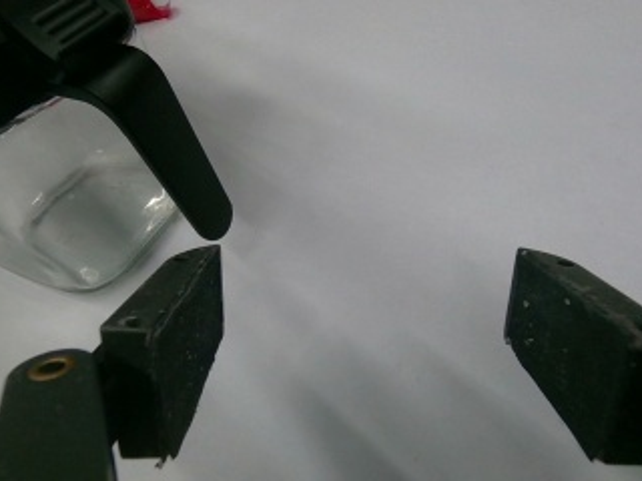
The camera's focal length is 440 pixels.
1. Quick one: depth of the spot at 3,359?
The camera sees the spot at 3,359 at a depth of 14.3 cm.
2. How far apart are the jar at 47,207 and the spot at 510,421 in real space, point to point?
The Euclidean distance from the jar at 47,207 to the spot at 510,421 measures 19.1 cm.
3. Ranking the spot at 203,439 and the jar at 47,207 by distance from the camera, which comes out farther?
Checking the spot at 203,439 against the jar at 47,207, the farther from the camera turns out to be the jar at 47,207.
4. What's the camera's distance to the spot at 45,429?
The depth of the spot at 45,429 is 5.0 cm.
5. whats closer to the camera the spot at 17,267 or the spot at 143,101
The spot at 17,267 and the spot at 143,101 differ in depth, and the closer of them is the spot at 143,101.
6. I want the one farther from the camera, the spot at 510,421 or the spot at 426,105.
Comparing the spot at 510,421 with the spot at 426,105, the object at greater depth is the spot at 426,105.
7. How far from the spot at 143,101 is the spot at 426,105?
From the spot at 426,105 to the spot at 143,101 it is 13.2 cm.
